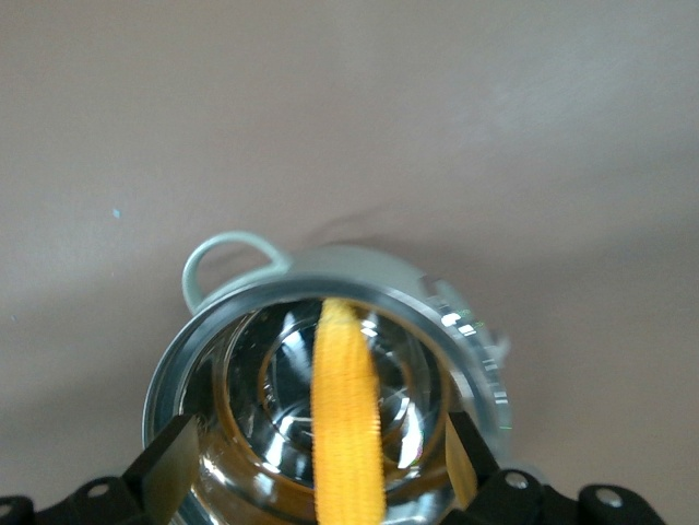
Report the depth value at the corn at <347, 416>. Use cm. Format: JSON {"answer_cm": 29.6}
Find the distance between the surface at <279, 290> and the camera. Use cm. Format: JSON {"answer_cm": 25.5}
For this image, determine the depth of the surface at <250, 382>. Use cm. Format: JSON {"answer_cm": 35.4}
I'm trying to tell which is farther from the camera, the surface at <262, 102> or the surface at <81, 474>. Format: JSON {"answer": "surface at <81, 474>"}
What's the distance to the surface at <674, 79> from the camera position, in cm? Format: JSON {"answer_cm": 33.8}
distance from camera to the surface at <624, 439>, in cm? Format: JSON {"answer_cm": 38.9}
